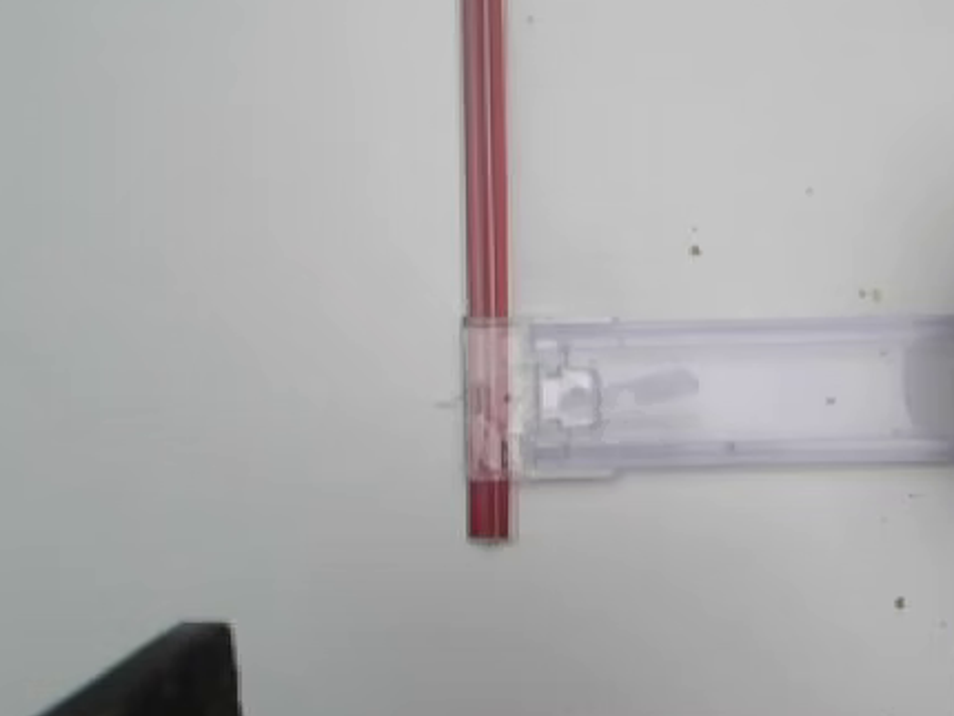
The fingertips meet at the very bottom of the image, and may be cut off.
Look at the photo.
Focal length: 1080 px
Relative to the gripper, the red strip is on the left.
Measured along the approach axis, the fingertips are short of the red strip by 14.0 cm.
